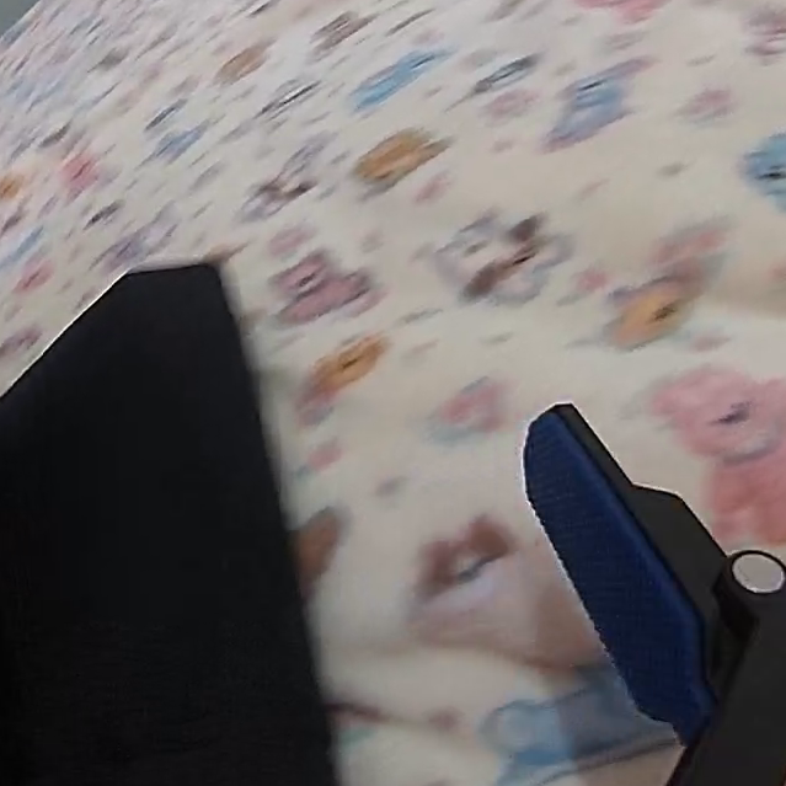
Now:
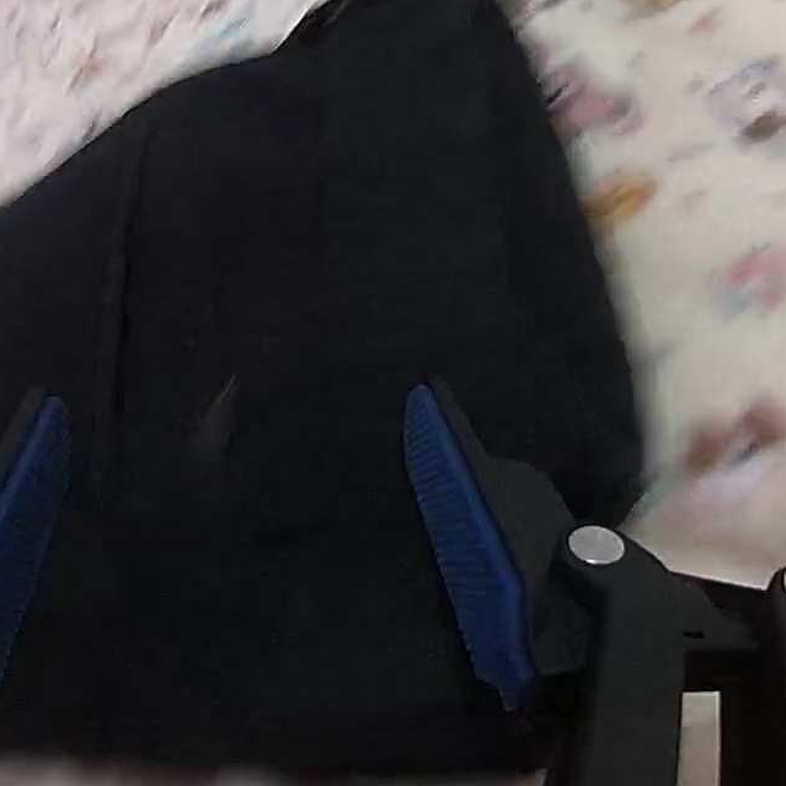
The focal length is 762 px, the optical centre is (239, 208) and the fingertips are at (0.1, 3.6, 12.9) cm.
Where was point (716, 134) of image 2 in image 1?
[442, 295]
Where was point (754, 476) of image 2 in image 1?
[486, 585]
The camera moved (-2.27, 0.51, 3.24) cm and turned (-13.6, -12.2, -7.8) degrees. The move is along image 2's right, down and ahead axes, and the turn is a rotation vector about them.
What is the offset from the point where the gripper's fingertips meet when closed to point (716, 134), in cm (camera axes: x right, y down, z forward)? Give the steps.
Same point in image 1: (442, 295)
Lens distortion: too large to triangulate
Depth ≈ 17.7 cm
Right of the camera ≈ 13.0 cm
Down from the camera ≈ -2.0 cm
Offset = (right, down, depth) - fingertips = (13.0, -2.0, 17.7) - (0.1, 3.6, 12.9) = (12.9, -5.6, 4.8) cm
If I closed now, would that point be between the fingertips? no
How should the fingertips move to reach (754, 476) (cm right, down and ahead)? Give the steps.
Same point in image 1: (486, 585)
Lens distortion: too large to triangulate
Depth ≈ 11.0 cm
Right of the camera ≈ 9.5 cm
Down from the camera ≈ 4.9 cm
Offset = (right, down, depth) - fingertips = (9.5, 4.9, 11.0) - (0.1, 3.6, 12.9) = (9.4, 1.3, -1.9) cm
If I closed now, would that point be between the fingertips? no
